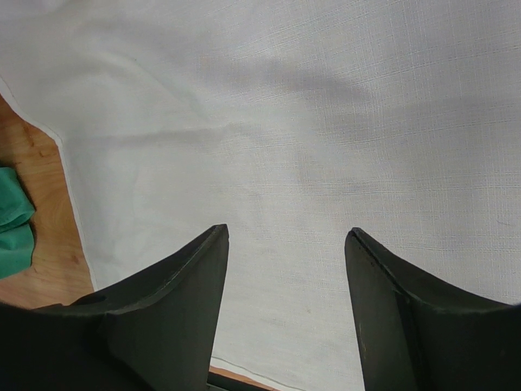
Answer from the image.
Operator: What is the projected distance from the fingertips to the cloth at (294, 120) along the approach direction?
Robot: Still 11.7 cm.
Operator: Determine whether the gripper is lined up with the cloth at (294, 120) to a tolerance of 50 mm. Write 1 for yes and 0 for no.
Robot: 1
